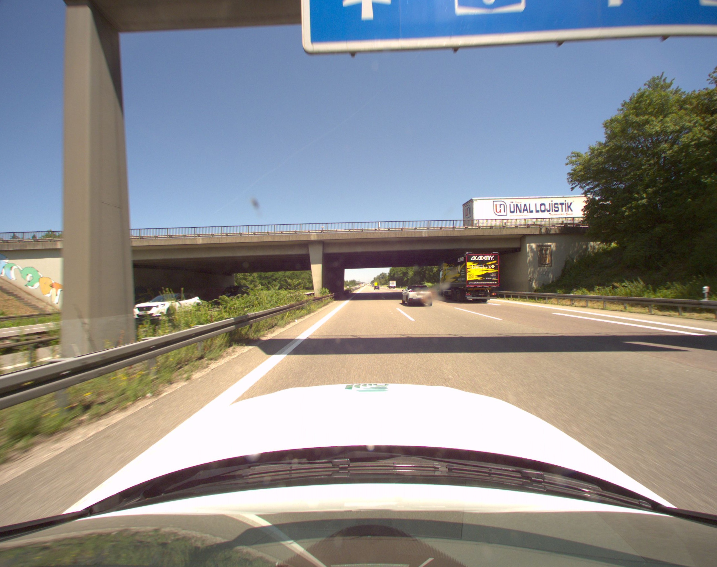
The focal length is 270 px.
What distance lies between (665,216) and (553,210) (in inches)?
462

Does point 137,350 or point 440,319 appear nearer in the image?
point 137,350

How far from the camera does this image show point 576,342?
6846mm

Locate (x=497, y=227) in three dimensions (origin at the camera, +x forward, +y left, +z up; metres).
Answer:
(27.67, -13.82, 5.54)

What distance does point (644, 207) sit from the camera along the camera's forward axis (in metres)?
18.1

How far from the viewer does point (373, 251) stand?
27.0 metres

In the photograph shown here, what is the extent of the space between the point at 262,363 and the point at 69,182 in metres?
4.58

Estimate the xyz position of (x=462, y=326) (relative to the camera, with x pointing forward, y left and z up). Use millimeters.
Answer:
(9577, -3520, -1583)

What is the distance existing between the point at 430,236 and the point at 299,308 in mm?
16213

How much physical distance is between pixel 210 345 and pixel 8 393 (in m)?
3.83

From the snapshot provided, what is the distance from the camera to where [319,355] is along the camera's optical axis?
5808mm

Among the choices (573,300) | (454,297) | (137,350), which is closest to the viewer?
(137,350)

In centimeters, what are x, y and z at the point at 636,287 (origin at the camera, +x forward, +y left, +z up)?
(1640, -1671, -33)

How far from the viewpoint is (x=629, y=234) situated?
1963 cm

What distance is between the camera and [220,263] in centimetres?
3421

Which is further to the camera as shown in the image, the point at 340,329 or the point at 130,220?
the point at 340,329

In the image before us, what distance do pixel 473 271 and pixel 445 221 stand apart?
26.2 feet

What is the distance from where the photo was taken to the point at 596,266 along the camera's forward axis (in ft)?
78.5

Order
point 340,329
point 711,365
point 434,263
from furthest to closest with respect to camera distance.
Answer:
point 434,263 > point 340,329 > point 711,365

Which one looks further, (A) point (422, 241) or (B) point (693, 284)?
(A) point (422, 241)

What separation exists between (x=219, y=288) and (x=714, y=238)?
2168 inches

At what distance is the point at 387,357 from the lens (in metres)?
5.58

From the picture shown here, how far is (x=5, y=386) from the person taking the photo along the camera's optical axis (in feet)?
8.14
